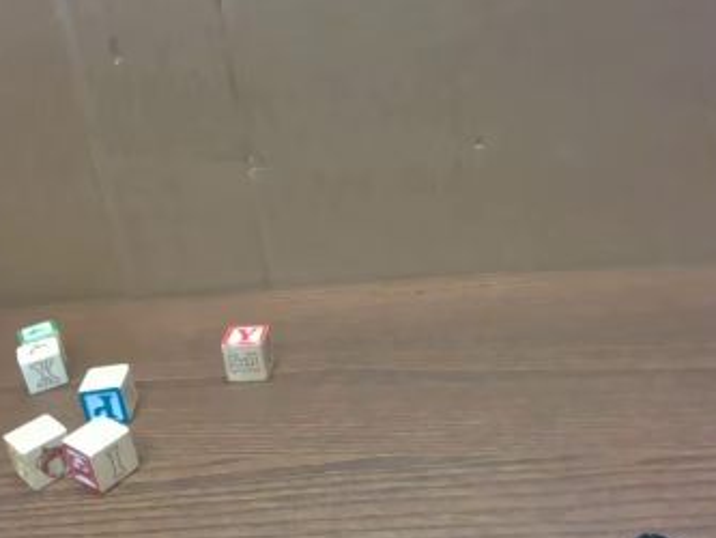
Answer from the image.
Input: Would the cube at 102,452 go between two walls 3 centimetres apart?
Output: No.
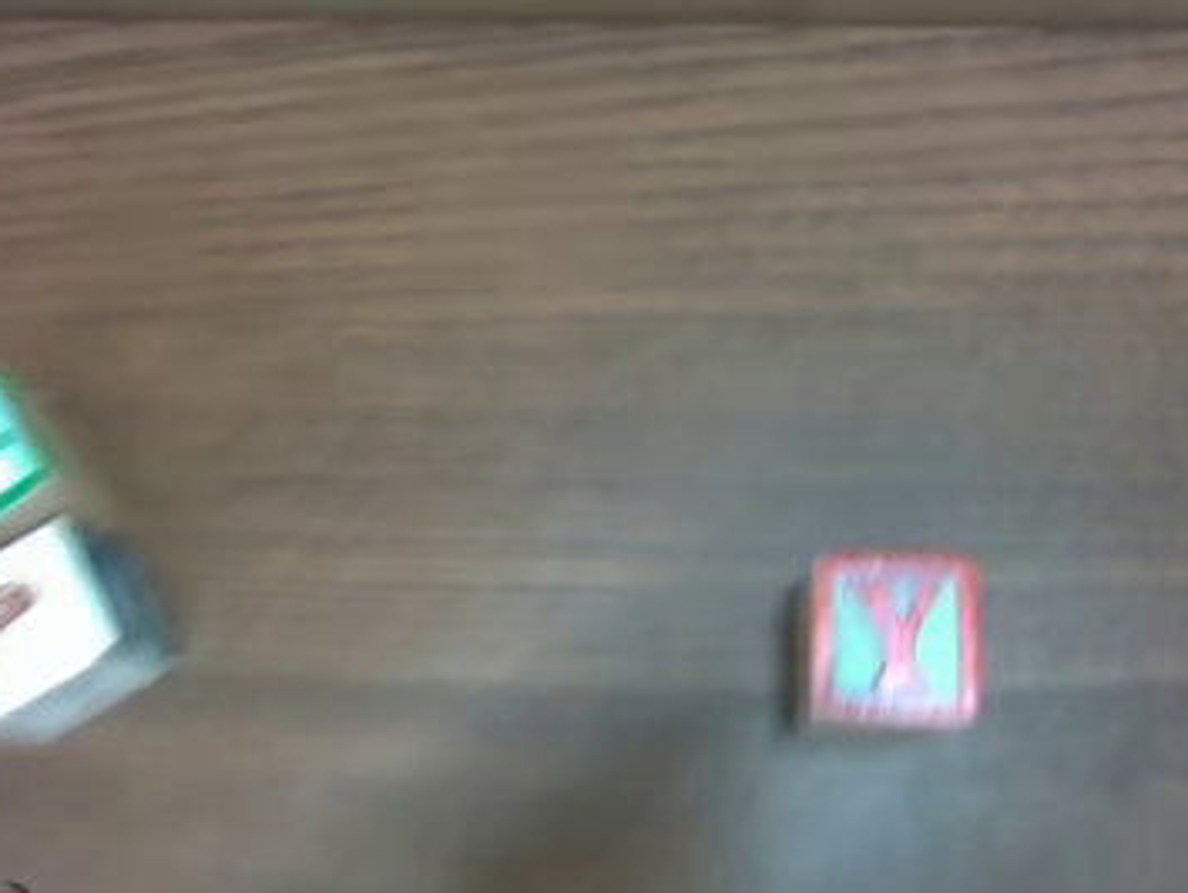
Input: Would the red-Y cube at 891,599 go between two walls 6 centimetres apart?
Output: Yes.
